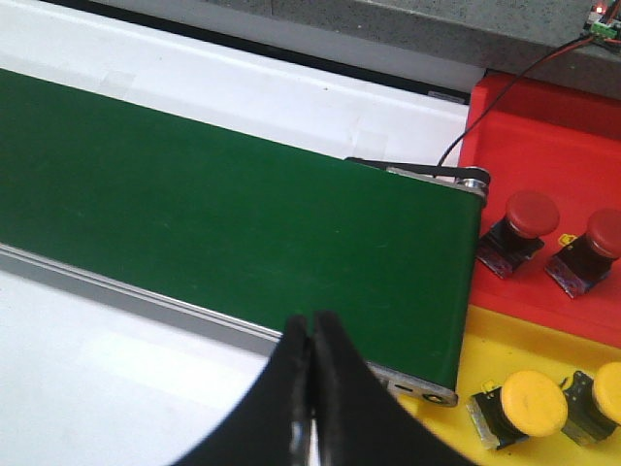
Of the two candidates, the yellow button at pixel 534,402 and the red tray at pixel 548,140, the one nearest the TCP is the yellow button.
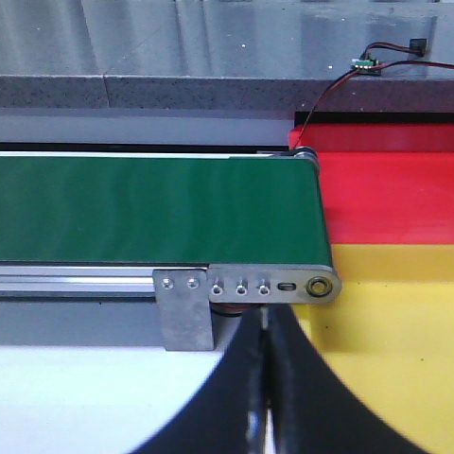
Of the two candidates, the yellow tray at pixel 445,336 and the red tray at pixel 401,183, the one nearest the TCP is the yellow tray.
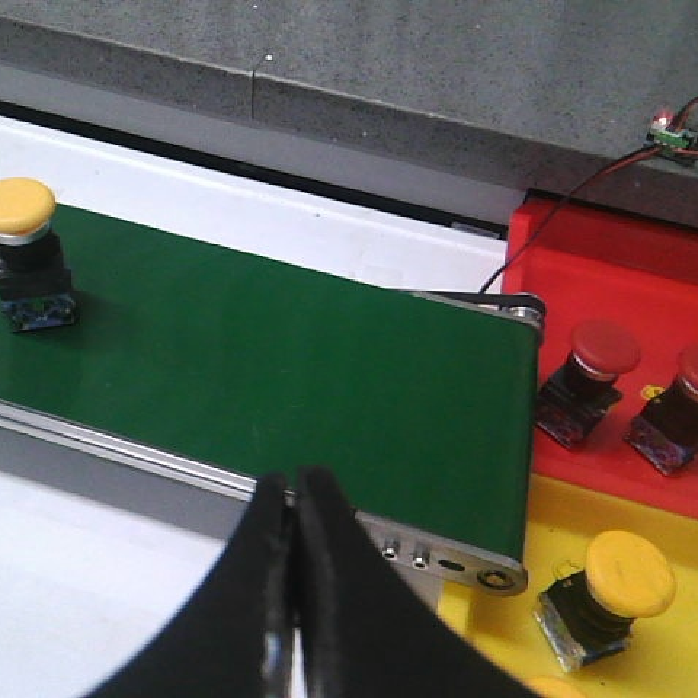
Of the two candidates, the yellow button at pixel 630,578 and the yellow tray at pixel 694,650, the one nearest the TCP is the yellow button.
